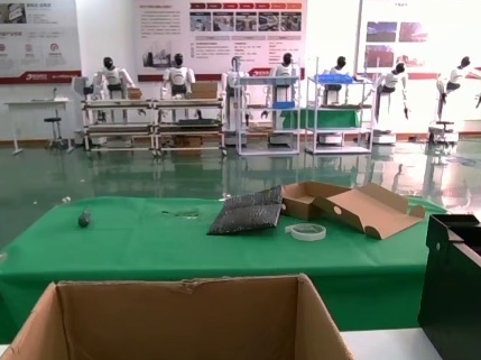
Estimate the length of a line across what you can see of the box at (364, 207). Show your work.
Real span ≈ 40.7 cm
Edge pixels: (285, 187), (418, 222)
Span in the image = √((418 − 285)² + (222 − 187)²) = 138 px
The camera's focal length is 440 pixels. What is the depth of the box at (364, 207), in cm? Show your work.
Depth = focal length × real span / span in the image = 440 × 40.7 / 138 = 129.8 cm
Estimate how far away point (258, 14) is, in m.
7.499
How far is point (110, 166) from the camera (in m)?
6.279
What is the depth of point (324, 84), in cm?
686.9
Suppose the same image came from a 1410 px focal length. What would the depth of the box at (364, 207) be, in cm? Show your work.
Depth = focal length × real span / span in the image = 1410 × 40.7 / 138 = 415.8 cm
